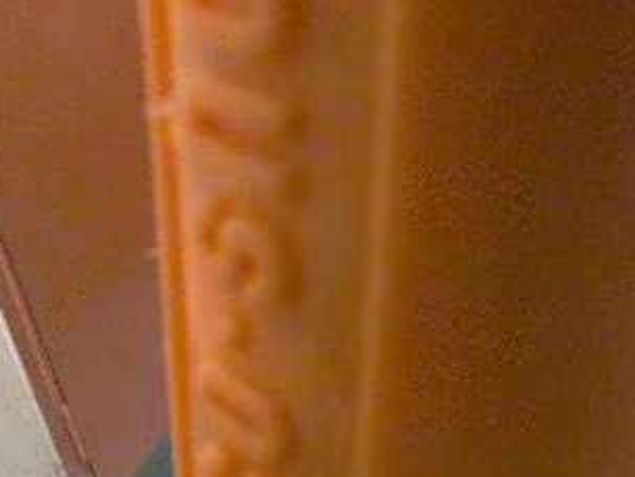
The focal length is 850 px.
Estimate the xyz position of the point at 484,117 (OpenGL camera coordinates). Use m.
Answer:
(0.009, 0.007, -0.047)

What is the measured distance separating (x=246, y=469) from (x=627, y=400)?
0.027 m

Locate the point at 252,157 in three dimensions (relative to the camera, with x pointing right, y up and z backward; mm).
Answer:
(-4, 5, -53)

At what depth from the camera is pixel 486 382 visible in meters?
0.052

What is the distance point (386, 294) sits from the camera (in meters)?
0.052

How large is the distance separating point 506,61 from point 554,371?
0.019m

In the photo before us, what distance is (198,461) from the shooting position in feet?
0.216

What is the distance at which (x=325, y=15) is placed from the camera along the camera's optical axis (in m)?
0.048

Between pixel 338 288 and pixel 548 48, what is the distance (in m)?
0.019

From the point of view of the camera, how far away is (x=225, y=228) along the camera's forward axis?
0.057 metres

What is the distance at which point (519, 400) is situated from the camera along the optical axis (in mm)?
52

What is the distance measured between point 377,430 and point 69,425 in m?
1.195

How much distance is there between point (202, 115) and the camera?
55mm

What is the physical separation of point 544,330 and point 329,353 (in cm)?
1.4

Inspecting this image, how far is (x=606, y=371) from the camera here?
51 millimetres

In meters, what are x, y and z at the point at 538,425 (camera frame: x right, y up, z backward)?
(0.014, -0.012, -0.053)

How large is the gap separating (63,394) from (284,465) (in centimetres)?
116.4

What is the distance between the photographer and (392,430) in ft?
0.179
